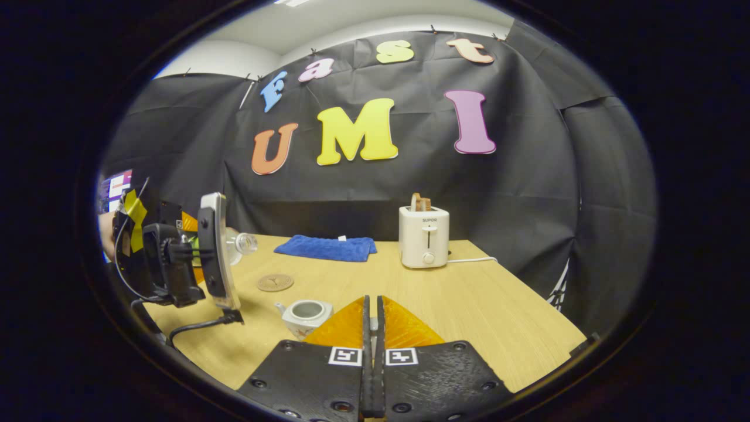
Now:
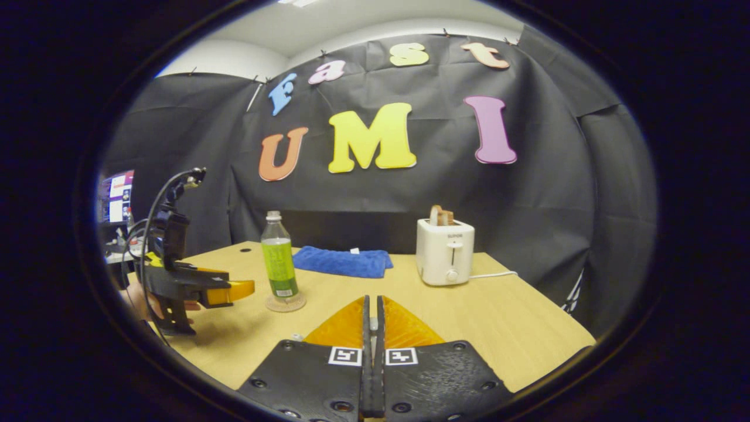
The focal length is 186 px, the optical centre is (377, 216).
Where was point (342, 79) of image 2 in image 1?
[330, 76]
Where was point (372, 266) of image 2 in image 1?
[356, 251]
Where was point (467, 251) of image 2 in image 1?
[442, 234]
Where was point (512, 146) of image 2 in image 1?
[491, 137]
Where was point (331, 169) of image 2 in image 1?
[320, 161]
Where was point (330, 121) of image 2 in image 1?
[318, 116]
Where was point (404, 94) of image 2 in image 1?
[388, 89]
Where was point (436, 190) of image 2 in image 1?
[418, 180]
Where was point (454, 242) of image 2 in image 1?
[429, 226]
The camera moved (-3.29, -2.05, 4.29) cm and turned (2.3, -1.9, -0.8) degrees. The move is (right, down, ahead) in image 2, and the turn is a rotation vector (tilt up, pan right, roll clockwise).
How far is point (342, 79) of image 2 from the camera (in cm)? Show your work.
Match in image 1: (330, 76)
Lens distortion: too large to triangulate
Estimated depth ≈ 70.2 cm
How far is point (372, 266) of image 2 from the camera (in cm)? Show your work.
Match in image 1: (356, 251)
Lens distortion: too large to triangulate
Estimated depth ≈ 54.3 cm
